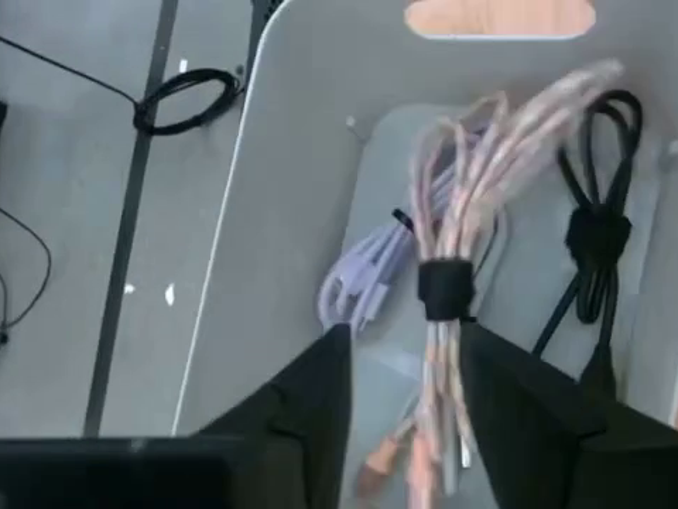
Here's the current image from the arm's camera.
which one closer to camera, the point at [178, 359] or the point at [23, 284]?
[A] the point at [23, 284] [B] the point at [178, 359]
[B]
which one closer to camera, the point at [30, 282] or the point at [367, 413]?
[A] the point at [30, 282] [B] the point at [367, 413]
[B]
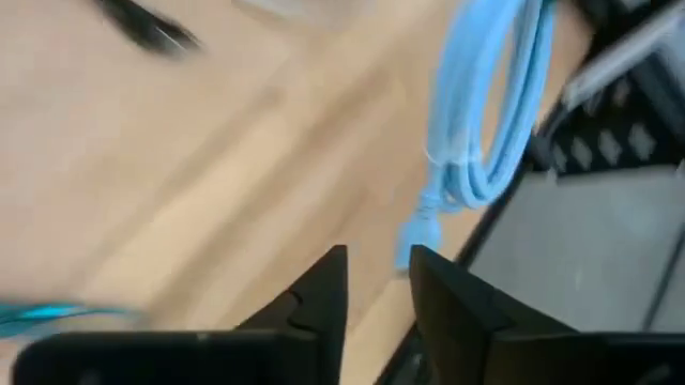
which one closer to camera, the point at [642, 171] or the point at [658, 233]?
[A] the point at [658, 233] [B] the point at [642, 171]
[B]
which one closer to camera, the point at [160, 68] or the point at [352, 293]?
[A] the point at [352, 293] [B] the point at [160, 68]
[B]
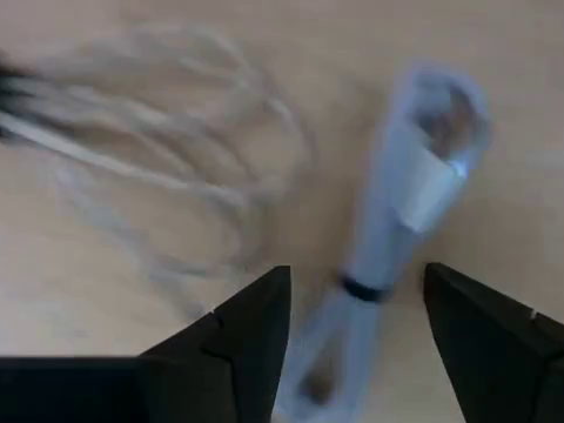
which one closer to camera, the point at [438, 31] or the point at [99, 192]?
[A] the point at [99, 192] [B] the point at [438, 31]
[B]
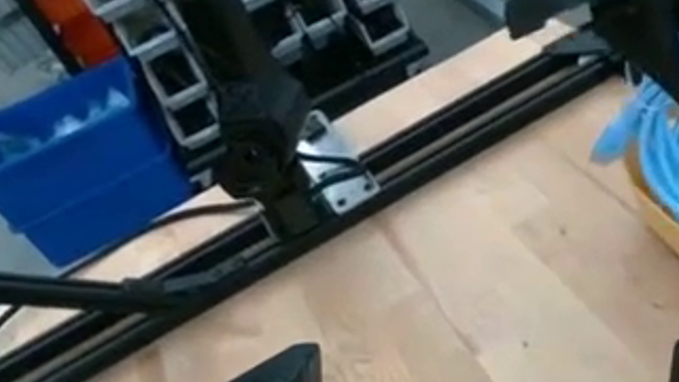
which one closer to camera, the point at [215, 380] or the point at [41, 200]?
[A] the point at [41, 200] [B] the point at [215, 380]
[B]
